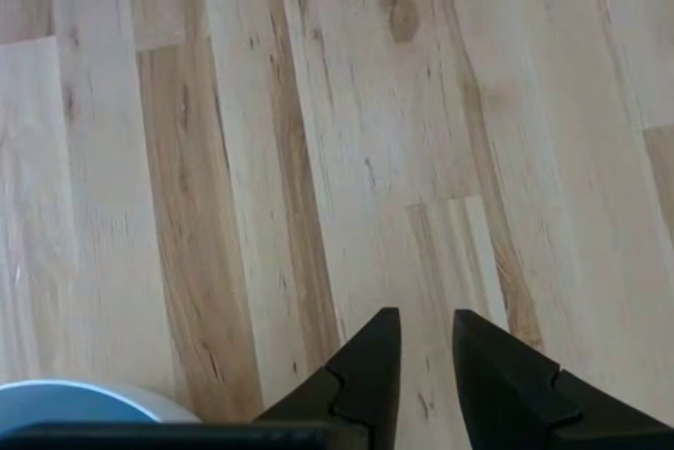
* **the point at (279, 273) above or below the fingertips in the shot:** above
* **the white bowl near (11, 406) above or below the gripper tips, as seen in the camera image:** below
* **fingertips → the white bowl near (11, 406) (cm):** 19
